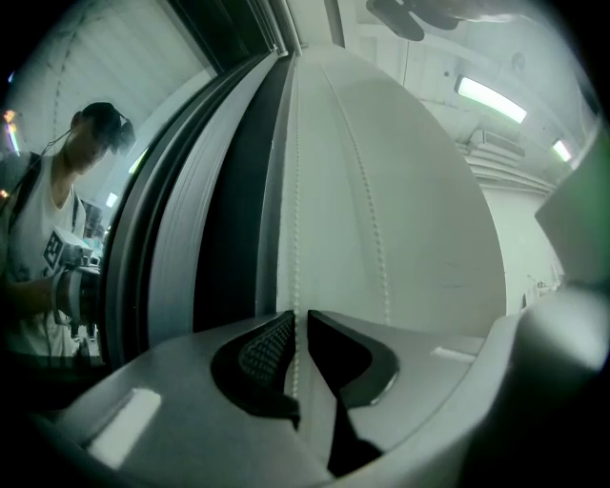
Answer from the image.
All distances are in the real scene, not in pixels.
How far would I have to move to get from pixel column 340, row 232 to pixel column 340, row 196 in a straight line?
Around 3.7 cm.
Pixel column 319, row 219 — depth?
Close to 13.4 cm.
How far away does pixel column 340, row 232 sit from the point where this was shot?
It's about 13.1 cm away.
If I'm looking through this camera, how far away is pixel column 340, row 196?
That's 13.7 cm.
